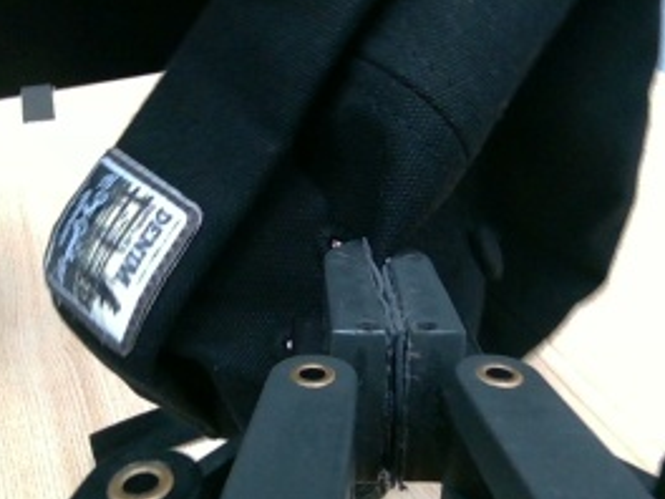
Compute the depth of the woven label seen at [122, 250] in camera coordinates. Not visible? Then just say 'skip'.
The z-distance from the camera to the woven label seen at [122, 250] is 9.4 centimetres.
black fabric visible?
Yes
